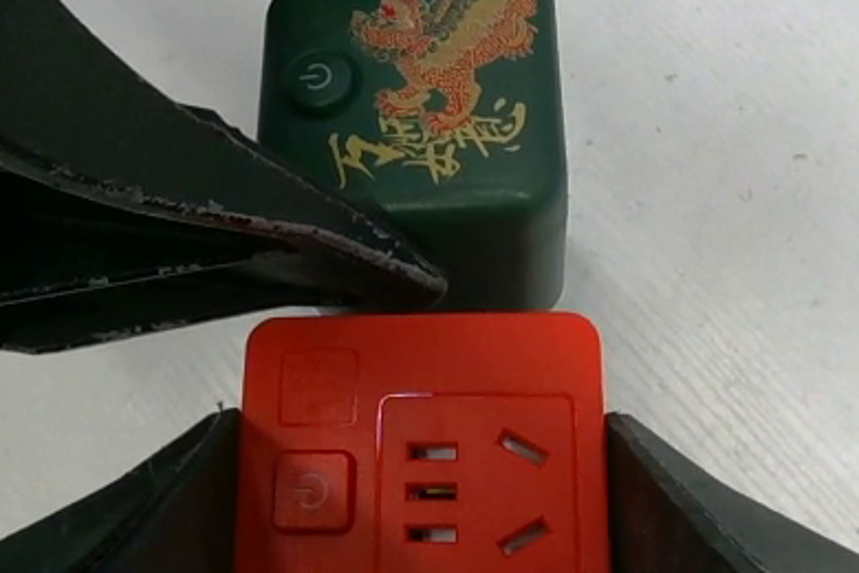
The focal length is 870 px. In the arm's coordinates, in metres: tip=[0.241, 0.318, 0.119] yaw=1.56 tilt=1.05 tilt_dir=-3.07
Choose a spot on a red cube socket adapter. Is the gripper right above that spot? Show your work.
Red cube socket adapter: at (421, 549)
Where the gripper would land: (423, 435)
Gap right in the picture ≈ 0.001 m
Gap up in the picture ≈ -0.018 m
Picture right, in the arm's axes = (cos(yaw), sin(yaw)) = (cos(1.56), sin(1.56)) = (0.011, 1.000)
Picture up, in the arm's axes = (-sin(yaw), cos(yaw)) = (-1.000, 0.011)
Move = gap right · picture right + gap up · picture up = 0.001 · (0.011, 1.000) + (-0.018) · (-1.000, 0.011) = (0.018, 0.001) m
Goal = tip + move = (0.241, 0.318) + (0.018, 0.001) = (0.259, 0.319) m
Length of the move = √(0.018² + 0.001²) = 0.018 m
Lined up (within 0.02 m)? 0.018 < 0.02, so yes
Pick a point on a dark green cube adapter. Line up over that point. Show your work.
Dark green cube adapter: at (410, 84)
Where the gripper would land: (423, 435)
Gap right in the picture ≈ -0.002 m
Gap up in the picture ≈ 0.062 m
Picture right, in the arm's axes = (cos(yaw), sin(yaw)) = (cos(1.56), sin(1.56)) = (0.011, 1.000)
Picture up, in the arm's axes = (-sin(yaw), cos(yaw)) = (-1.000, 0.011)
Move = gap right · picture right + gap up · picture up = -0.002 · (0.011, 1.000) + 0.062 · (-1.000, 0.011) = (-0.062, -0.001) m
Goal = tip + move = (0.241, 0.318) + (-0.062, -0.001) = (0.179, 0.317) m
Length of the move = √((-0.062)² + (-0.001)²) = 0.062 m
Lined up before moving (within 0.02 m)? 0.062 ≥ 0.02, so no
